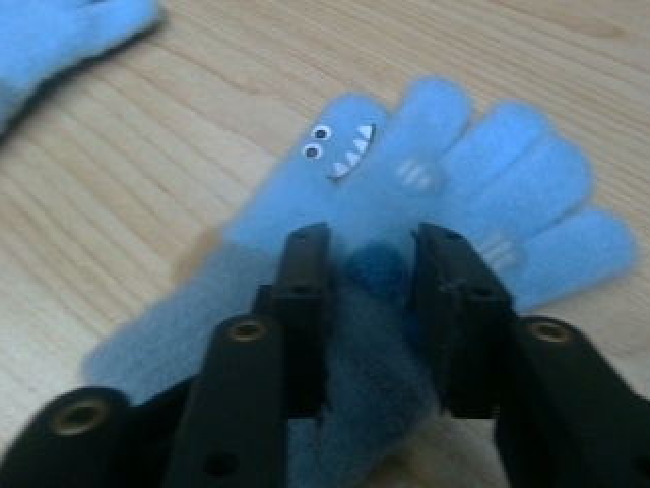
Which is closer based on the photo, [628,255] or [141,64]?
[628,255]

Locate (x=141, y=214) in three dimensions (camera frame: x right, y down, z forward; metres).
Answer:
(-0.051, -0.008, 0.123)

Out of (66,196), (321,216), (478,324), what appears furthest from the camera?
(66,196)

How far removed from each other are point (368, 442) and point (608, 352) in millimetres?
66

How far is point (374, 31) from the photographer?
6.00 inches

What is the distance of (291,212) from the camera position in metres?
0.104

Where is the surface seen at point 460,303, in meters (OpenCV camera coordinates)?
(0.022, 0.010, 0.072)

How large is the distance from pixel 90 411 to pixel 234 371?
1.9 centimetres

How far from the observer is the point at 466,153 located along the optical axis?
0.112m

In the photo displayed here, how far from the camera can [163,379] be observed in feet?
0.285

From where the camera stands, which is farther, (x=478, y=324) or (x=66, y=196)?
(x=66, y=196)

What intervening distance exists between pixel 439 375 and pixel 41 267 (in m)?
0.105

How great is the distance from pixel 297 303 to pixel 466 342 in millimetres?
28

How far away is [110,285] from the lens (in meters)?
0.115

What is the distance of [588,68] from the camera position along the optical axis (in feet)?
0.478

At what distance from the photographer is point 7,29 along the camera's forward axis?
136 mm

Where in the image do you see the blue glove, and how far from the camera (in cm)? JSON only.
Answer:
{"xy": [427, 194], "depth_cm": 10.7}

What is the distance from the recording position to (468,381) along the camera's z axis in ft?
0.241
